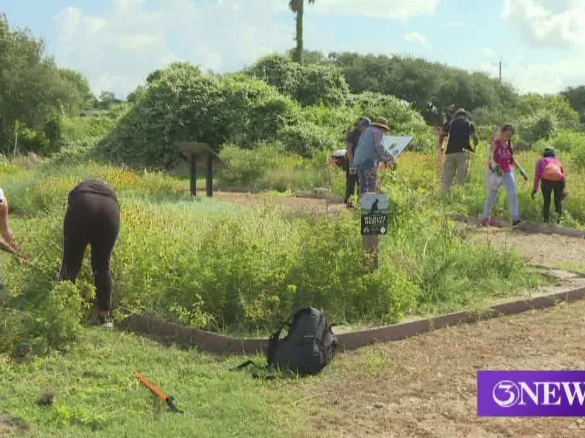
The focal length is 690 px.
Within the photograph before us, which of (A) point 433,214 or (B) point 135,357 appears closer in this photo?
(B) point 135,357

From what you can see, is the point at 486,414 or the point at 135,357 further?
the point at 135,357

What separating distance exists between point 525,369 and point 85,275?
3.79m

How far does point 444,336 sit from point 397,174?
819cm

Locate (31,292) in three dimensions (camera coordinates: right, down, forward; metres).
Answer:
(-2.42, 0.68, 6.31)

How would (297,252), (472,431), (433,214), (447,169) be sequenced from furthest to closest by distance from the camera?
(447,169), (433,214), (297,252), (472,431)

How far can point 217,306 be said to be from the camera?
591 centimetres

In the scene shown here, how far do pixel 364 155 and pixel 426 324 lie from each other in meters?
2.98

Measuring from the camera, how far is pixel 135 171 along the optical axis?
19.6 metres

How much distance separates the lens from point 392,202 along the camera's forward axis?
30.6 ft

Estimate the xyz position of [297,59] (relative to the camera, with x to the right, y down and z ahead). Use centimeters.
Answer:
(29, -979, 4249)

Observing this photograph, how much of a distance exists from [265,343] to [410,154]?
15451mm

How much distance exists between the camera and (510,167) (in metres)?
11.1

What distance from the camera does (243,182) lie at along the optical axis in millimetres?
18908

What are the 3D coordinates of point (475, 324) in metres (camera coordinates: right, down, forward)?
(1.59, 0.92, 6.13)

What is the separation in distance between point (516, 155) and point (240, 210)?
422 inches

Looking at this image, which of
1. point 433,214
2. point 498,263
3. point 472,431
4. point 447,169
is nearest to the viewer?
point 472,431

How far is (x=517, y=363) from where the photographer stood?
5099 mm

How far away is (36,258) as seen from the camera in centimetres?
535

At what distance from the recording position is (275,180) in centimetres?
1789

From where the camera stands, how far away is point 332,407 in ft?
14.2

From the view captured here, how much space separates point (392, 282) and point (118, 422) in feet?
9.15
